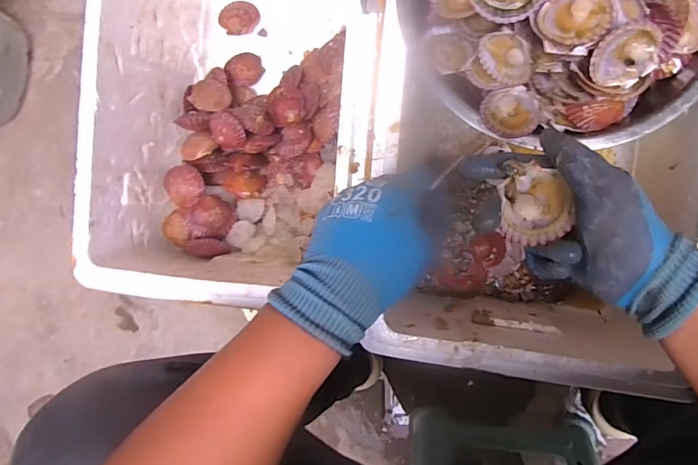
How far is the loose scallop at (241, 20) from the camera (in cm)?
82.4
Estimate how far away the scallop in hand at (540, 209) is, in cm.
36.2
